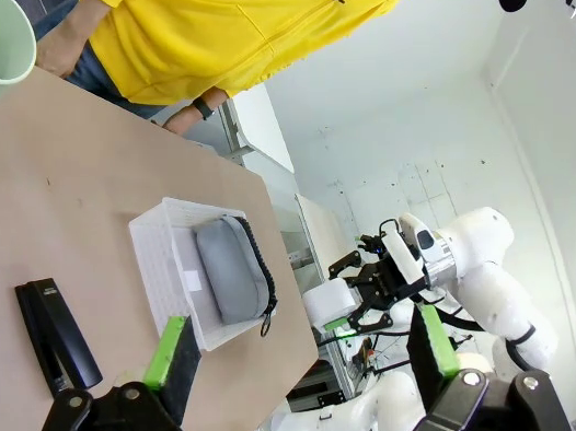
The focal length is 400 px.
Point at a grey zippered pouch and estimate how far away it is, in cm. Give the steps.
Pixel: (232, 280)
Edges: (218, 218), (254, 319)
Size in pixels = sqrt((254 - 218)^2 + (319 - 218)^2) = 107 px
Real size ≈ 18.8 cm
Depth = focal length * real size / size in pixels = 400 * 18.8 / 107 = 70.3 cm
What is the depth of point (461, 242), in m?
0.587
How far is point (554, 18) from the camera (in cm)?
210.0
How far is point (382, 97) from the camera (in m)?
3.484
